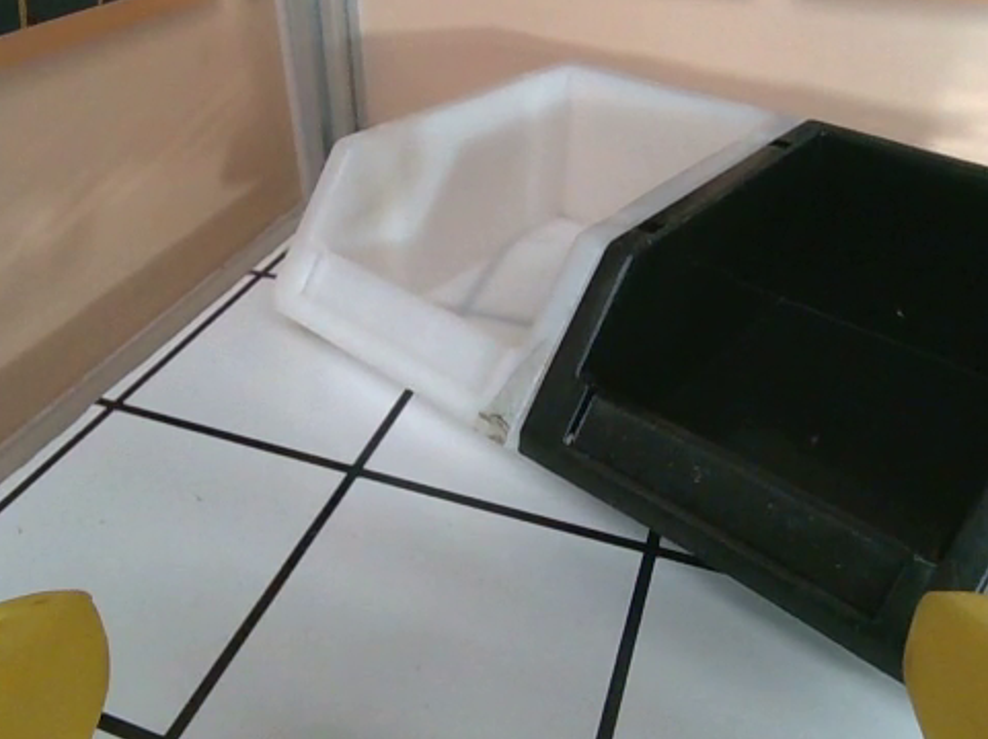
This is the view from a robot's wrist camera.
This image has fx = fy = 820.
Query: The black bin at (820, 372) — left of the gripper or not? Return a boolean.
Result: false
Query: Give the along-axis distance from the fingertip plane to the black bin at (820, 372). In millimeters, please. Reply in plain English.
Result: Approx. 208 mm.
